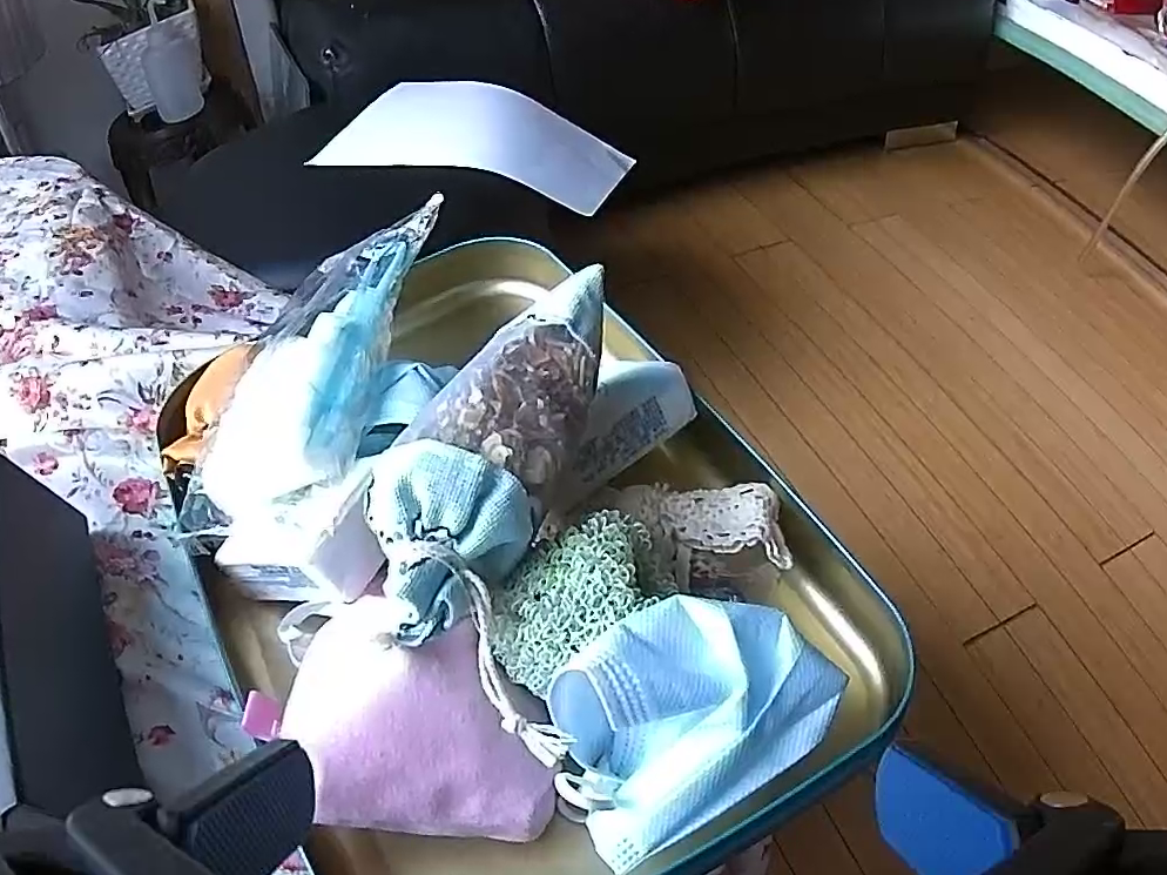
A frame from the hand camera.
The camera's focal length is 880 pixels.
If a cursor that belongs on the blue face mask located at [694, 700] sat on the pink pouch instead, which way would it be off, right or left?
left
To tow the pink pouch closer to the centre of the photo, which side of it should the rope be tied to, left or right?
right
